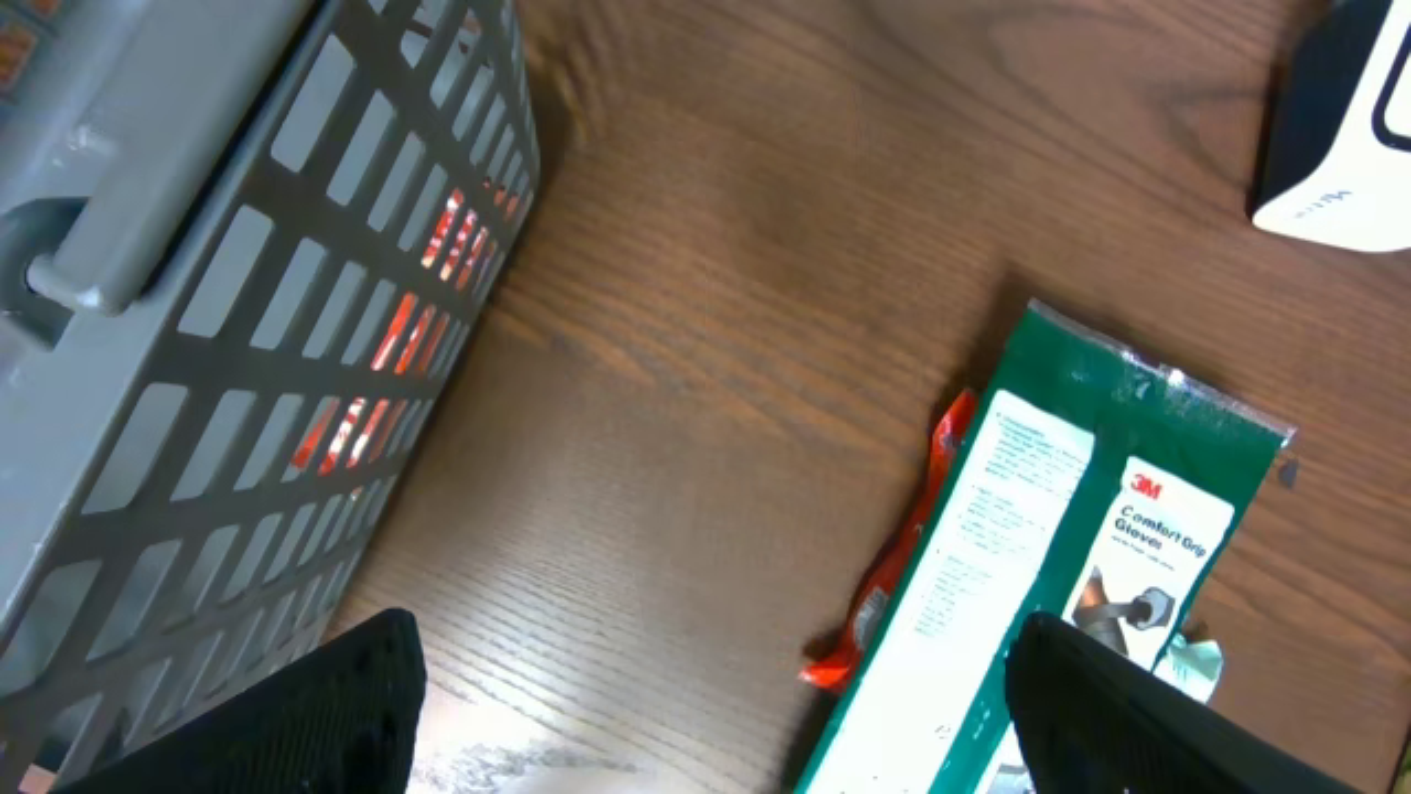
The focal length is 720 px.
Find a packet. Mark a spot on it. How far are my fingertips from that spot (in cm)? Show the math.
Where the fingertips would meet: at (703, 650), depth ≈ 9.5 cm
Packet: at (1114, 459), depth ≈ 33.0 cm
Ahead = object depth - fingertip depth = 33.0 - 9.5 = 23.5 cm
Right of the fingertips ≈ 18.8 cm
Down from the fingertips ≈ -0.4 cm
Straight-line distance = √(ahead² + right² + down²) = √(23.5² + 18.8² + (-0.4)²) = 30.1 cm
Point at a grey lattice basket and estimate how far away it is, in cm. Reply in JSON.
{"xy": [212, 420], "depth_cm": 15.2}
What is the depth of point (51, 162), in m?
0.092
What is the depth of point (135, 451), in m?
0.132
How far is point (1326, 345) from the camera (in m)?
0.389
